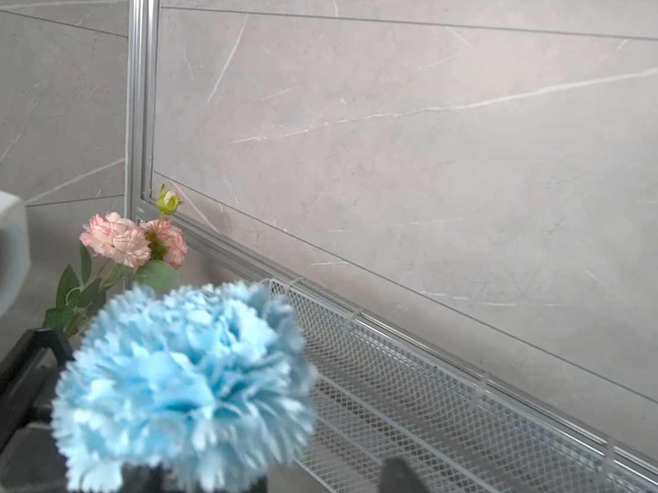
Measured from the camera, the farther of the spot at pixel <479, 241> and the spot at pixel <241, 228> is the spot at pixel <241, 228>.
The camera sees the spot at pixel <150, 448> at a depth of 7.9 cm.
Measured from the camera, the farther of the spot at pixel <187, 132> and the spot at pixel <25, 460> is the spot at pixel <187, 132>.
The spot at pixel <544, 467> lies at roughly 41.0 cm from the camera.
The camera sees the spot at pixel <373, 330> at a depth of 47.8 cm.
